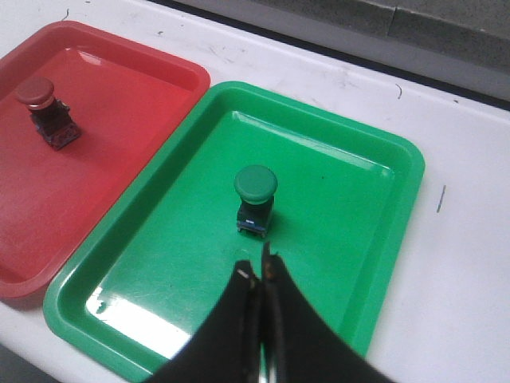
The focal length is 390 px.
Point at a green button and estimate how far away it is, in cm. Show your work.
Pixel: (256, 183)
Opposite edges: (239, 195), (273, 172)
Size in the image = √((273 − 239)² + (195 − 172)²) = 41 px
Physical size ≈ 3.7 cm
Distance = focal length × physical size / size in the image = 390 × 3.7 / 41 = 35.2 cm
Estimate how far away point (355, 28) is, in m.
0.496
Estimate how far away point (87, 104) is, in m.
0.492
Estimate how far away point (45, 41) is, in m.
0.527
